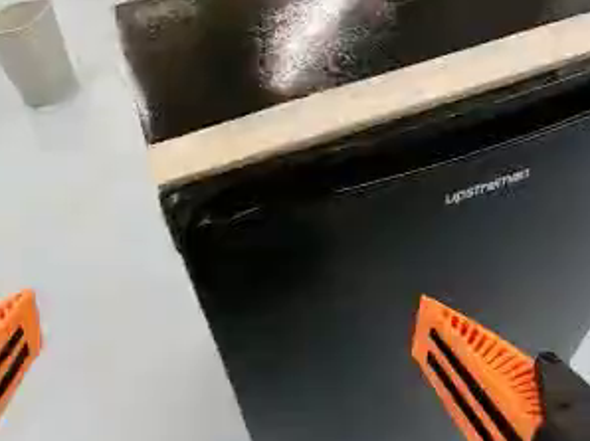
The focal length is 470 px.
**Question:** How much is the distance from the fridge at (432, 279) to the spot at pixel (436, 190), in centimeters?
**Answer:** It comes to 11.4 cm.

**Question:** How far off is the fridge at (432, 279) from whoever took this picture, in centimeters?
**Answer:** Roughly 44.8 cm from the viewpoint.

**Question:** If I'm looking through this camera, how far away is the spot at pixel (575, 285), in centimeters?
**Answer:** It's roughly 56.4 cm from the lens.

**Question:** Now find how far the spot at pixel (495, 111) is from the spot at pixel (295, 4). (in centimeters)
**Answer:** About 25.5 cm, straight-line.

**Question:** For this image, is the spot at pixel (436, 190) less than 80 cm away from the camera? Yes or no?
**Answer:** Yes

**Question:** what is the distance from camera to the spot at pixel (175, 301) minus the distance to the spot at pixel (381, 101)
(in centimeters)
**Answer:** Just about 86.9 cm.

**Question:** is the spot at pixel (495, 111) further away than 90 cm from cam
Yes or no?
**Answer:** No

